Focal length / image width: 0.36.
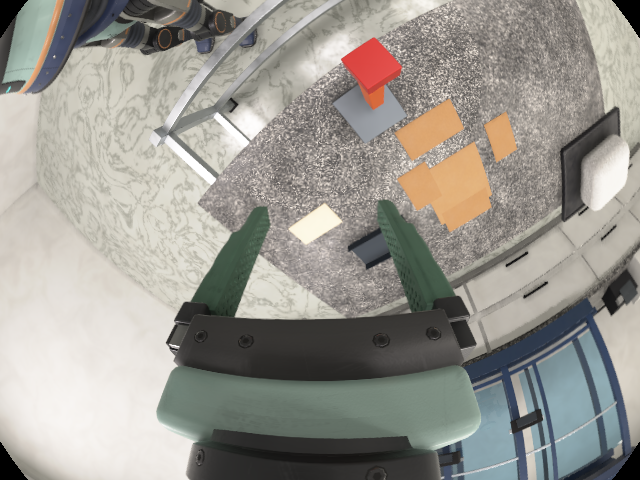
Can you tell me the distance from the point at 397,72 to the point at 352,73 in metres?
0.062

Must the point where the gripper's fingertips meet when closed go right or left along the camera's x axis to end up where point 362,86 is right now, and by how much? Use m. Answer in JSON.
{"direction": "right", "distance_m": 0.059}

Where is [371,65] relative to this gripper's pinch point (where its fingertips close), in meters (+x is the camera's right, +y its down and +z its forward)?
(0.066, -0.210, 0.068)

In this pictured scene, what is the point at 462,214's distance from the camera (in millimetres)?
679

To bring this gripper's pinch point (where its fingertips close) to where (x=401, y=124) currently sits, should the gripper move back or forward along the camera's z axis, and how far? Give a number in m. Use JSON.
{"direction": "forward", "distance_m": 0.352}

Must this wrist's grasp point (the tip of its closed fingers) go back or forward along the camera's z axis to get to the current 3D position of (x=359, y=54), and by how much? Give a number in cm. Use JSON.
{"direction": "forward", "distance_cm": 6.4}

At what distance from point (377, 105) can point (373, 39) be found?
195mm

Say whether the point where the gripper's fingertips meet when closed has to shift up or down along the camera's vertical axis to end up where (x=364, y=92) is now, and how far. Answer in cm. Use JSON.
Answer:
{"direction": "up", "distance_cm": 22.1}

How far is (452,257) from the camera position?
2.675 ft

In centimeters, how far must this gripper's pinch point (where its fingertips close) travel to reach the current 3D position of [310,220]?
56.5

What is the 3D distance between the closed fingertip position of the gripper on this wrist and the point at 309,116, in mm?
463

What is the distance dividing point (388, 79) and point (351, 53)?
0.063 metres

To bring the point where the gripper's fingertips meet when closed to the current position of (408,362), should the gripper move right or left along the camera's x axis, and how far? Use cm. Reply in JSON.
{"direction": "right", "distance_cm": 2.0}

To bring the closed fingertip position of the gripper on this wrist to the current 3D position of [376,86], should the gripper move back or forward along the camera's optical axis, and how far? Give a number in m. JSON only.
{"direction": "forward", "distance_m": 0.091}

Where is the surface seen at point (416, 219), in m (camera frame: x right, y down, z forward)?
(0.321, -0.068, 0.711)

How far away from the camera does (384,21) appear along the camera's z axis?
75.6 cm

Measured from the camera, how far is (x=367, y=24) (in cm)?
78.0

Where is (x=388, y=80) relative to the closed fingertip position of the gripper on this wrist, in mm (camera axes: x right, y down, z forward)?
(95, -206, 91)

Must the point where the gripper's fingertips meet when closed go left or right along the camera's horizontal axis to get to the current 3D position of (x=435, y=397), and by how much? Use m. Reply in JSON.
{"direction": "right", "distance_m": 0.024}

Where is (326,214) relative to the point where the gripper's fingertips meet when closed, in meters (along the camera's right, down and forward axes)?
(0.018, -0.060, 0.545)
